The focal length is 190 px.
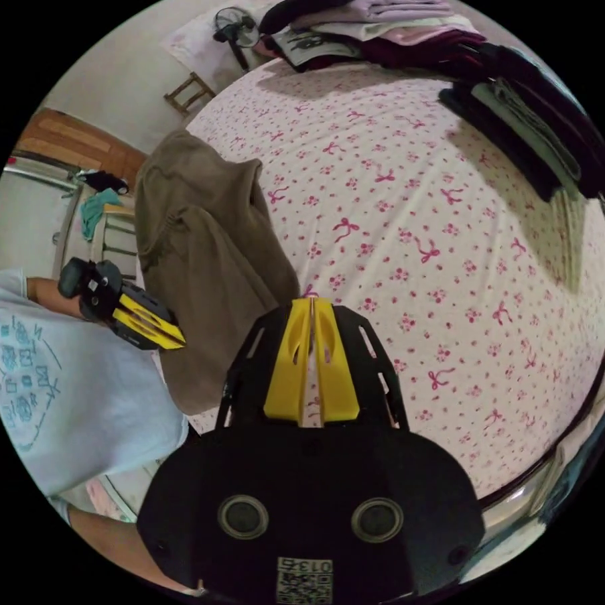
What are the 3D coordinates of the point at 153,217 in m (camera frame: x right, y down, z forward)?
(-0.324, -0.182, 0.308)

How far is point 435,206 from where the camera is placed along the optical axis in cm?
17.0

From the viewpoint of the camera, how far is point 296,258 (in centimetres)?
22.4

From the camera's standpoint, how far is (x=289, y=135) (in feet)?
0.79

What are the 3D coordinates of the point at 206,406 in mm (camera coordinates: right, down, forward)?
(-154, 163, 249)

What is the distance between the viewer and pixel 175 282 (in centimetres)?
27.1

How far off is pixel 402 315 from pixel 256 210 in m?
0.22

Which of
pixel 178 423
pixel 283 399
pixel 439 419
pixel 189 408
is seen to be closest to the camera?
pixel 283 399

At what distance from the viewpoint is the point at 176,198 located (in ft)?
0.94

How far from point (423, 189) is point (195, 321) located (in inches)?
13.87

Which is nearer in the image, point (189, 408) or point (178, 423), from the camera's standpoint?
point (189, 408)

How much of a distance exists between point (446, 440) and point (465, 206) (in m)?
0.29

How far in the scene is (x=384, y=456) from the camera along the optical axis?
0.131ft

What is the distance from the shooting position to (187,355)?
0.827 feet

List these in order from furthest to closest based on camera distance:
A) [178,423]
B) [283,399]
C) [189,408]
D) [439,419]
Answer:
[178,423] > [189,408] > [439,419] > [283,399]

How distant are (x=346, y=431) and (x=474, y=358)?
8.09 inches

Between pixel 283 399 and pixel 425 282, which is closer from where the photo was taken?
pixel 283 399

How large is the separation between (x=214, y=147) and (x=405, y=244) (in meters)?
0.43

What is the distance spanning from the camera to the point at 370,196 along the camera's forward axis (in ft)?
0.65

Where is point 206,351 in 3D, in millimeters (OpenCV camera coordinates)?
(-135, 68, 241)

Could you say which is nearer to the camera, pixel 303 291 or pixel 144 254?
pixel 303 291

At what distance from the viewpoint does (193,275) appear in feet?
0.82

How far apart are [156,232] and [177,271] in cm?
13.0
